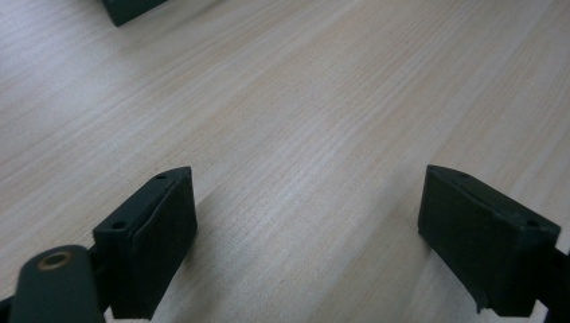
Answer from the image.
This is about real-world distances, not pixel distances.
Kindly provide the distance between pixel [161, 163] and pixel [307, 70].
Somewhere around 0.080 m.
camera to pixel [161, 163] distance pls
About 0.117 m.
Compare the depth of pixel [58, 139] and pixel [494, 253]; which is closer to the camera?
Pixel [494, 253], it seems.
